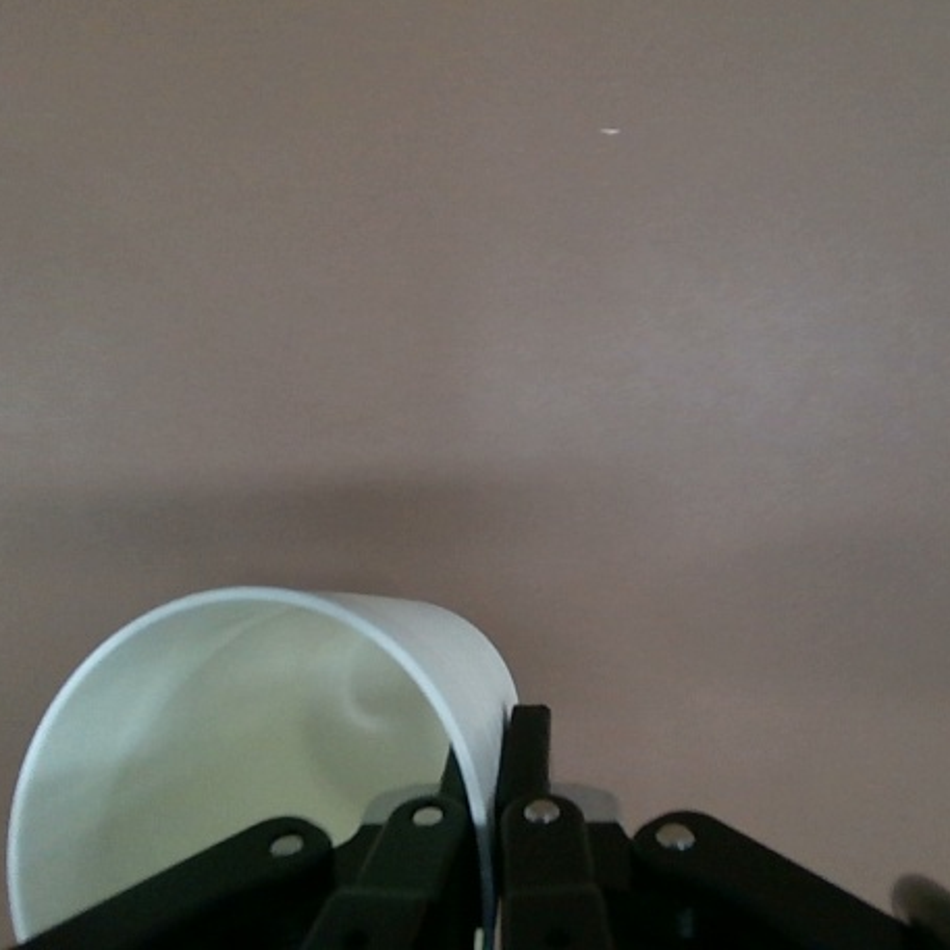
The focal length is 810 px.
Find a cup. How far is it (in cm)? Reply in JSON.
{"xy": [244, 705], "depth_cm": 17.7}
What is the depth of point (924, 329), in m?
0.344
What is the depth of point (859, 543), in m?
0.346
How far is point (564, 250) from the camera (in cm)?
34.3
